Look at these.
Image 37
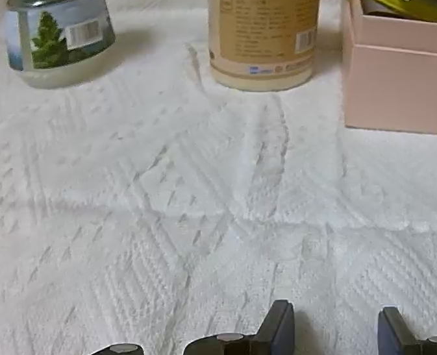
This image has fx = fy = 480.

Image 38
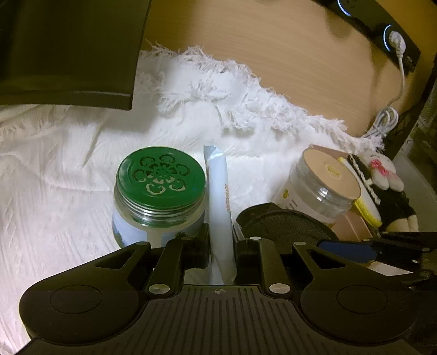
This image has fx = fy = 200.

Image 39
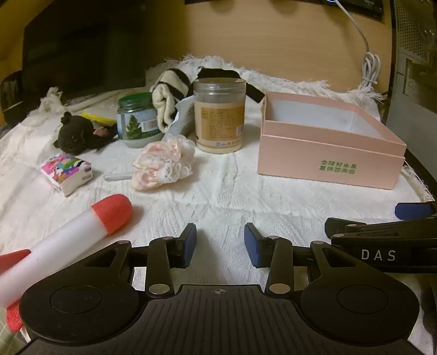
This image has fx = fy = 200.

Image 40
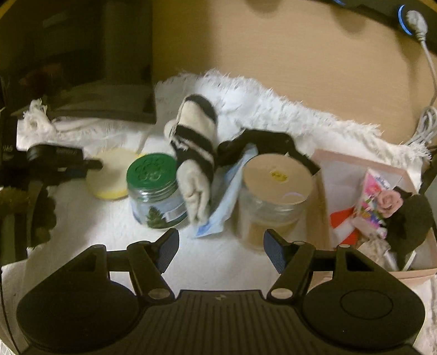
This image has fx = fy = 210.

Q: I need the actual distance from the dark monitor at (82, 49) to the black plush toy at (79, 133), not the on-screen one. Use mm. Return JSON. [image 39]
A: {"answer_mm": 333}
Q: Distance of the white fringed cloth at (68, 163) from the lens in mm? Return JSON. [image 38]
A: {"answer_mm": 212}
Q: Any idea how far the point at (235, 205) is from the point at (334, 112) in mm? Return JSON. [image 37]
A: {"answer_mm": 98}
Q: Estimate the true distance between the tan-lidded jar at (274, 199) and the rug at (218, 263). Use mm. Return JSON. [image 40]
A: {"answer_mm": 113}
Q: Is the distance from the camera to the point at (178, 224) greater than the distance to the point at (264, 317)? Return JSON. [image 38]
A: {"answer": true}
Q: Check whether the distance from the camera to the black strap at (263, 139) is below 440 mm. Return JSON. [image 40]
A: {"answer": true}
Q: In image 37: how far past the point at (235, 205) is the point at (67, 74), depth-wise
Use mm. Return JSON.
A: {"answer_mm": 105}
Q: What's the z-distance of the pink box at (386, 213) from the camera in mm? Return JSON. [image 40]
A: {"answer_mm": 207}
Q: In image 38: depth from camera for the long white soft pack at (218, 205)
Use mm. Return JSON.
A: {"answer_mm": 138}
